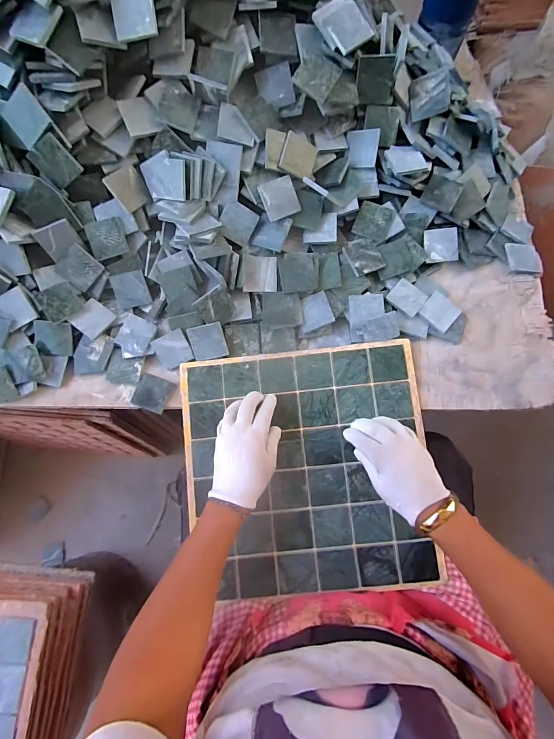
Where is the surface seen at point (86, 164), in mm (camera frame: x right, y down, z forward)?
(-258, -278, 465)

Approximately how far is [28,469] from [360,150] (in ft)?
3.959

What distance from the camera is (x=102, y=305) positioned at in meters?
0.534

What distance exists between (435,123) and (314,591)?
2.263ft

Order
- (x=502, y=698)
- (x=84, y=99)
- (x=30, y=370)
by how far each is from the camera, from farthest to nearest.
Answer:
(x=30, y=370) > (x=84, y=99) > (x=502, y=698)

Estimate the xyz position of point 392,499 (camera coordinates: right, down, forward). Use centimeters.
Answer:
(13.0, 14.8, 39.0)

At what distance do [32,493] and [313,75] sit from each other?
4.073 ft

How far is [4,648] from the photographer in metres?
0.446

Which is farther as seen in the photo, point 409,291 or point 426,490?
point 409,291

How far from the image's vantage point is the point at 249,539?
0.464 m

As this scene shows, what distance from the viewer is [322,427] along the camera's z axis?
0.477m

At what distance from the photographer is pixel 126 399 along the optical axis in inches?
20.41

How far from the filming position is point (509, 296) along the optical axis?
0.518 metres

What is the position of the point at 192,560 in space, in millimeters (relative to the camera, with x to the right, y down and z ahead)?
(-89, 202, 363)

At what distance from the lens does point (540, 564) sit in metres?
0.854

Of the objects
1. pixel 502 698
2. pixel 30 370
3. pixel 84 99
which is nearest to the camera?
pixel 502 698

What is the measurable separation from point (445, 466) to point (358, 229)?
380 millimetres

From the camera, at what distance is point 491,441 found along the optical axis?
959 millimetres

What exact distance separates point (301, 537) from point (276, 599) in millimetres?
83

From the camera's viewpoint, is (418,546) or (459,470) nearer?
(418,546)

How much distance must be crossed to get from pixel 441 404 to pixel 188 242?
415mm

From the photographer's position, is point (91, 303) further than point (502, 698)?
Yes

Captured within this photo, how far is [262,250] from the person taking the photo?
513 mm
